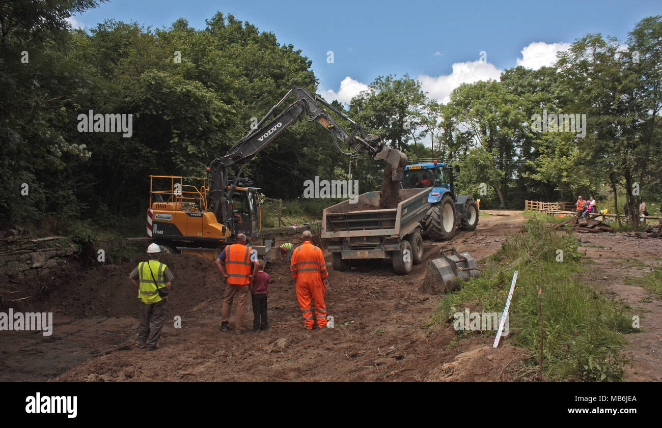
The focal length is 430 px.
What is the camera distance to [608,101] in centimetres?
1434

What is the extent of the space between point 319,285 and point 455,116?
4148 centimetres

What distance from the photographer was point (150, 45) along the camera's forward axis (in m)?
18.7

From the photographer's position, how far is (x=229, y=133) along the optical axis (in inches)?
667

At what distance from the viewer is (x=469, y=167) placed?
1689 inches

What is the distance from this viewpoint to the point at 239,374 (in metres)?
5.24

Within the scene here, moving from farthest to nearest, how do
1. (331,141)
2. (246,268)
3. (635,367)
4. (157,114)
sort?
(331,141) > (157,114) > (246,268) > (635,367)

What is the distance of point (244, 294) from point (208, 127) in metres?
10.5

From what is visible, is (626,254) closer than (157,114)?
Yes

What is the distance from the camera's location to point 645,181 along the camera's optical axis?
13828 millimetres

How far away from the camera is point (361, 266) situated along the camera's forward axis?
39.6ft

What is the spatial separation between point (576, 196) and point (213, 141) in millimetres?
35320

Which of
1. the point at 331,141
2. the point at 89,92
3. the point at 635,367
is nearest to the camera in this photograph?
the point at 635,367

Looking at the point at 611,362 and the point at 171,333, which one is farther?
the point at 171,333

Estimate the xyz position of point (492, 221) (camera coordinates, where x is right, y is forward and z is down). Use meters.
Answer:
(8.01, 21.50, 0.38)

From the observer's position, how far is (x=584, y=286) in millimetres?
6285

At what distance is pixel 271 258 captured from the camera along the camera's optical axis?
12.7m

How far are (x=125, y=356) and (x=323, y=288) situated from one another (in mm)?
3107

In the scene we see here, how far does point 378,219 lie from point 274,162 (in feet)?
56.8

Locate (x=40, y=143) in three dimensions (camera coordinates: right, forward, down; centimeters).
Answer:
(-582, 867, -142)

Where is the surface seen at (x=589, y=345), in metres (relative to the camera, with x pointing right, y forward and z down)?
(2.34, 3.91, 1.19)

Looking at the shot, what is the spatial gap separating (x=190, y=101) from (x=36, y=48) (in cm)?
776
